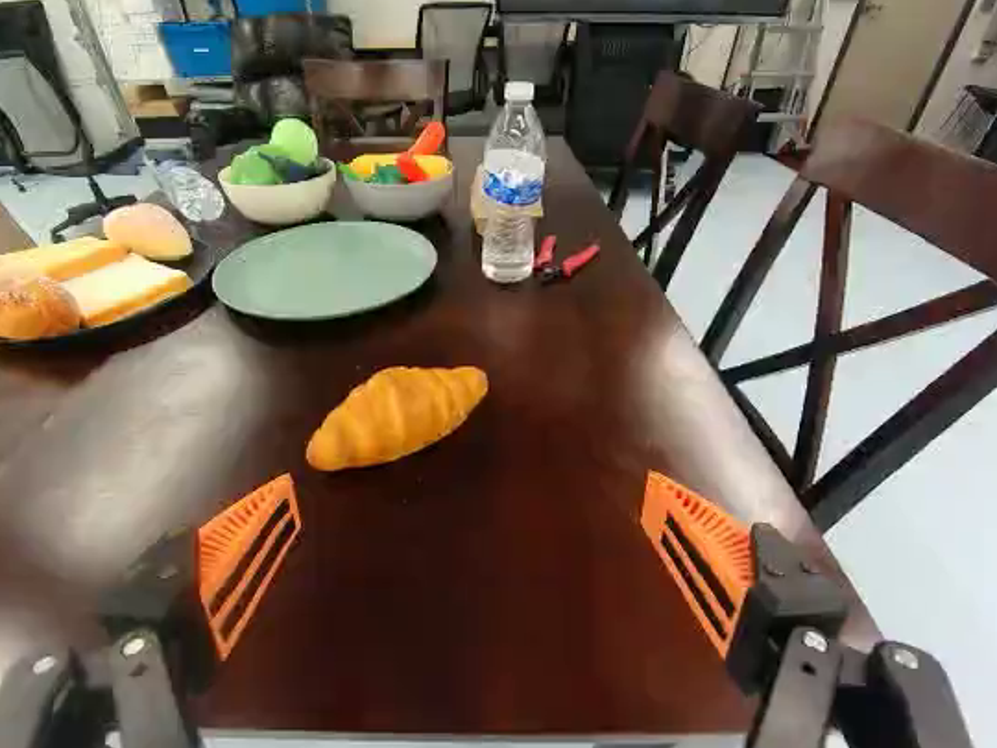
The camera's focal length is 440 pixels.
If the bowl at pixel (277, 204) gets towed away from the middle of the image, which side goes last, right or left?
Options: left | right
right

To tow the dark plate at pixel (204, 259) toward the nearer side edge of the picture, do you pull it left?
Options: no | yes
yes

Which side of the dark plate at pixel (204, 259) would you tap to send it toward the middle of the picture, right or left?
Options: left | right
left

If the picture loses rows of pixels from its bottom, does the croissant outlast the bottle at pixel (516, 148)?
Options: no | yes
no

